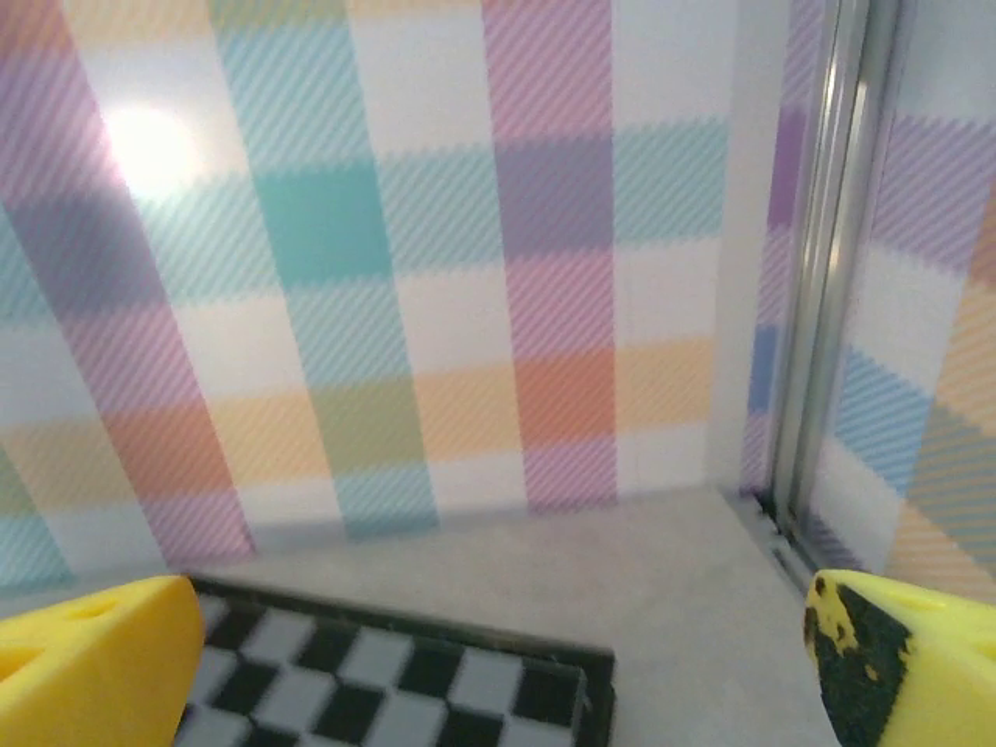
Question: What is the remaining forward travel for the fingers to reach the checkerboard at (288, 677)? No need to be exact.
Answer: About 211 millimetres along the axis.

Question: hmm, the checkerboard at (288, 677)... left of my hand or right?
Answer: Confirmed: left.

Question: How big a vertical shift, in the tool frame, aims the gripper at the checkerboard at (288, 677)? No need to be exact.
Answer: 294 millimetres down.

